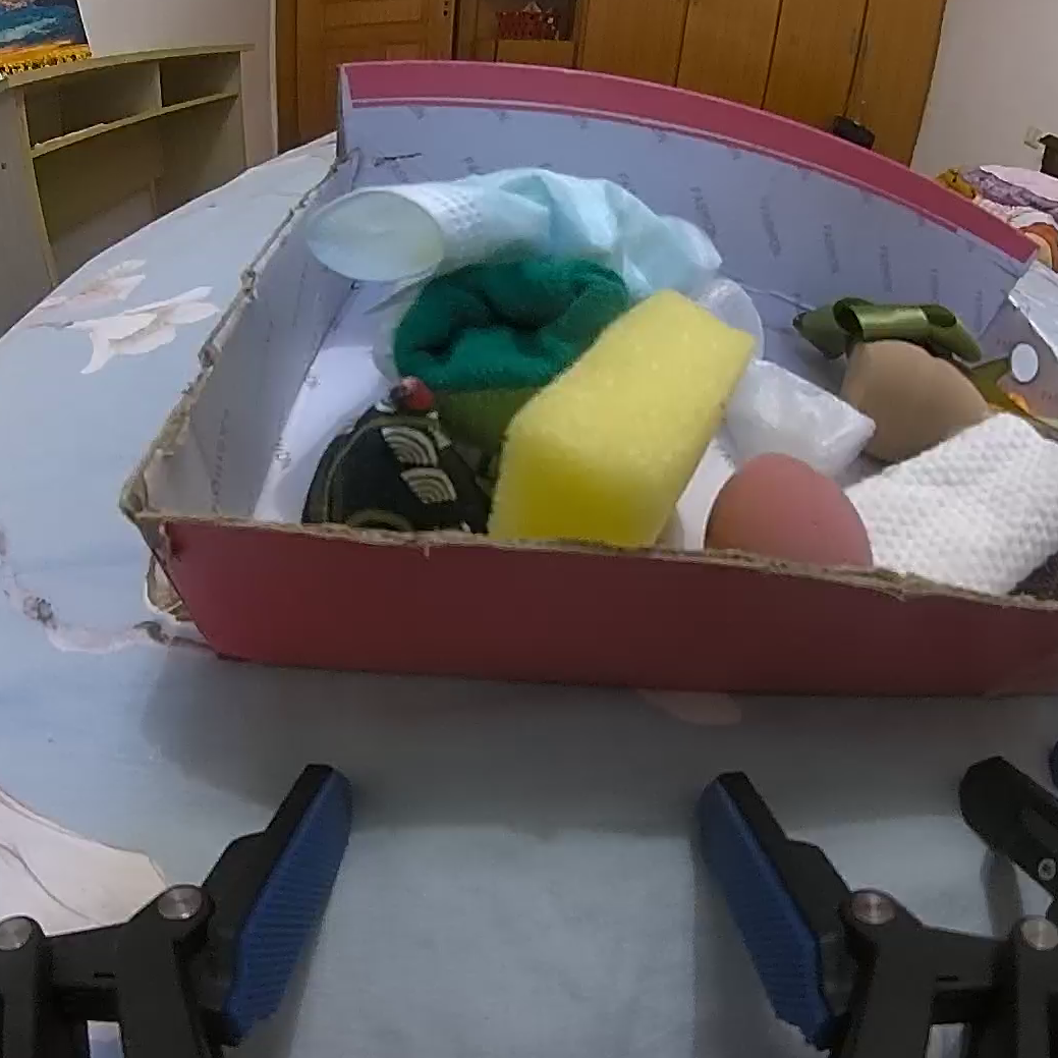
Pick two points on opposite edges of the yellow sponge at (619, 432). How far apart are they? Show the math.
True size ≈ 2.6 cm
Opposite edges: (542, 391), (693, 473)
Apparent size = √((693 - 542)² + (473 - 391)²) = 172 px
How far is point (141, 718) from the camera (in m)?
0.112
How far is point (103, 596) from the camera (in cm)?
12.4
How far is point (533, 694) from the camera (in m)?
0.129
